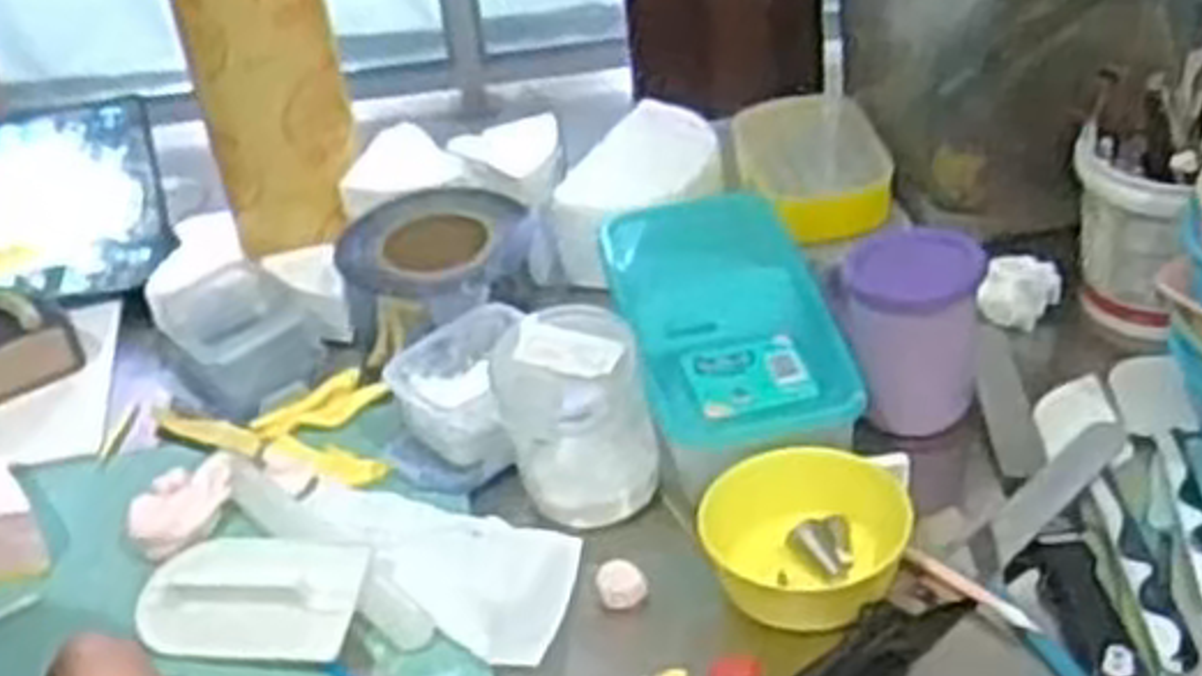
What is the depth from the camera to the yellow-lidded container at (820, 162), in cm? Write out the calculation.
Opposite edges: (733, 169), (893, 169)
Physical size across the view ≈ 11.6 cm
Apparent size = 893 - 733 = 160 px
Focal length ≈ 1630 px
Depth = focal length × physical size / apparent size = 1630 × 11.6 / 160 = 118.2 cm
